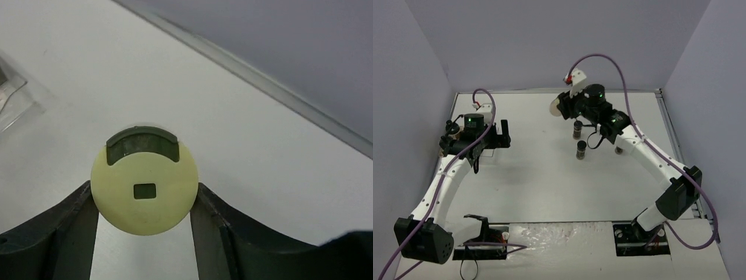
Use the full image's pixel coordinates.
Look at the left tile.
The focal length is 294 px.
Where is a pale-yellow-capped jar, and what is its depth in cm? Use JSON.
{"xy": [145, 191], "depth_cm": 12.8}
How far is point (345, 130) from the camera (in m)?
0.52
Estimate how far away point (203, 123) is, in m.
0.51
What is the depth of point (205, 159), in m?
0.48
